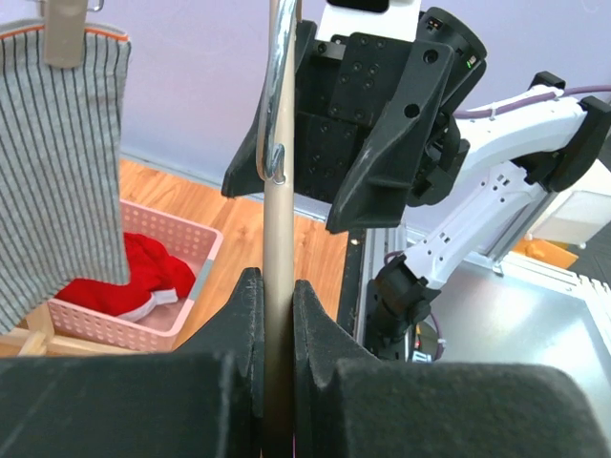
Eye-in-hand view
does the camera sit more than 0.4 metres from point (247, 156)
no
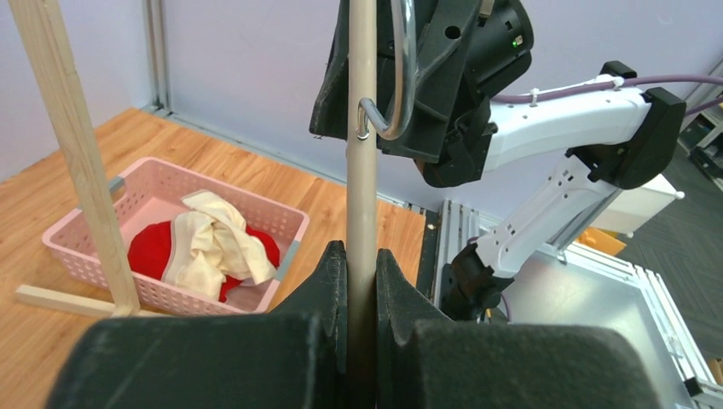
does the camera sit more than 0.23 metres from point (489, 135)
yes
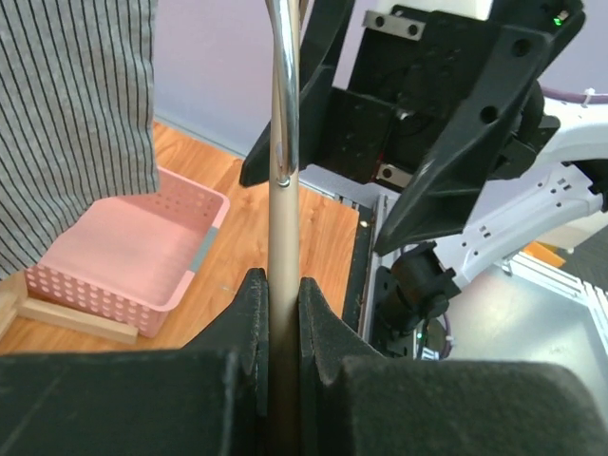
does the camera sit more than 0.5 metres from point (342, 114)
no
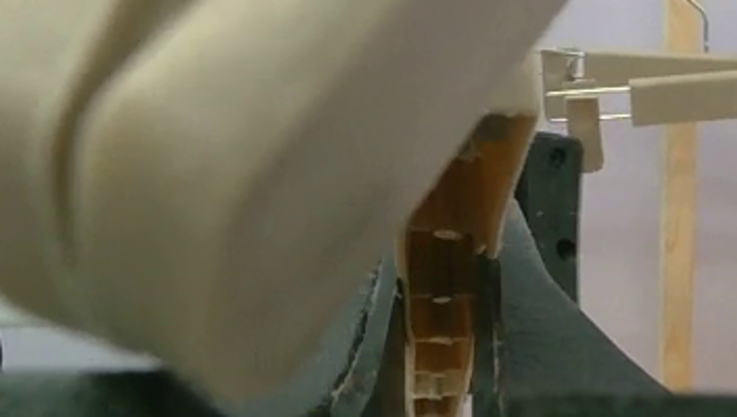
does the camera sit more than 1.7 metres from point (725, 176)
no
